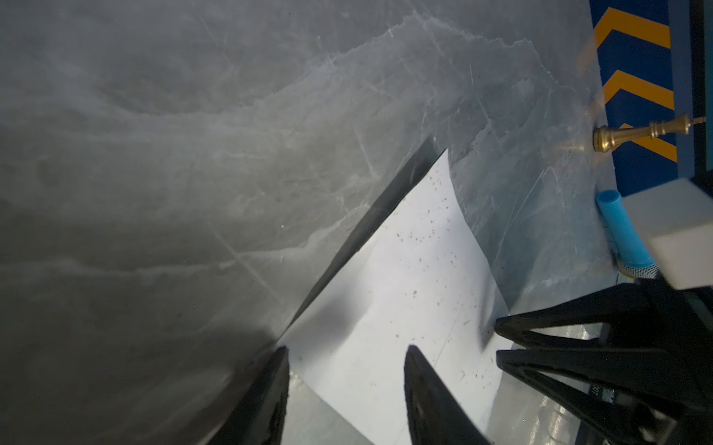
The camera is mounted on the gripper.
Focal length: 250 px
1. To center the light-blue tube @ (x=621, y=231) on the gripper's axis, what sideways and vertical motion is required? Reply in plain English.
Shift 14 inches to the right and 3 inches down.
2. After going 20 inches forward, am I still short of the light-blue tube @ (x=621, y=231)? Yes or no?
no
